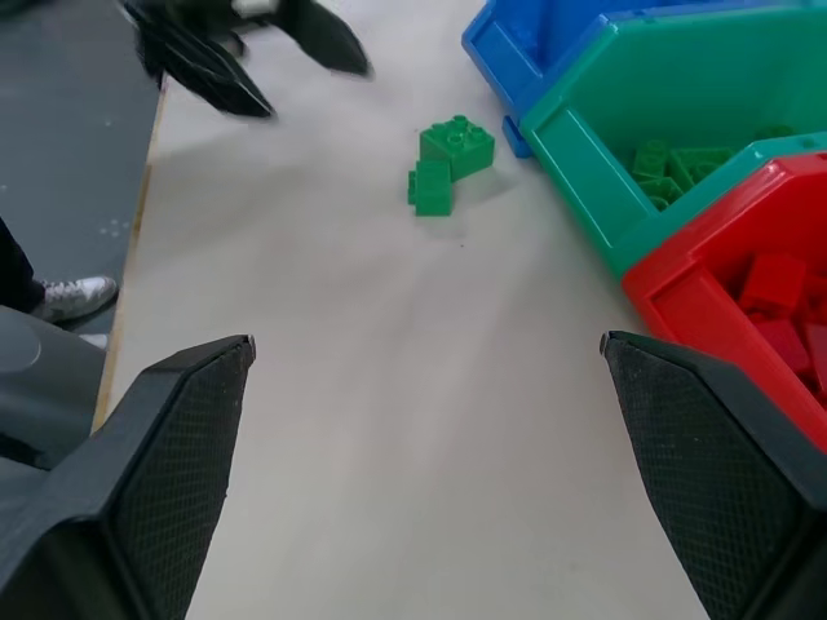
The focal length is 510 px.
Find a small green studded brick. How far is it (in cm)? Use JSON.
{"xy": [429, 181], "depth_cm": 28.5}
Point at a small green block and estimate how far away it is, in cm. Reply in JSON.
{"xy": [458, 141], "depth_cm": 30.1}
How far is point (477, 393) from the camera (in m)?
0.215
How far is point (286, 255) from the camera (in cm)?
27.6
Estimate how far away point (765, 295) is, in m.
0.189
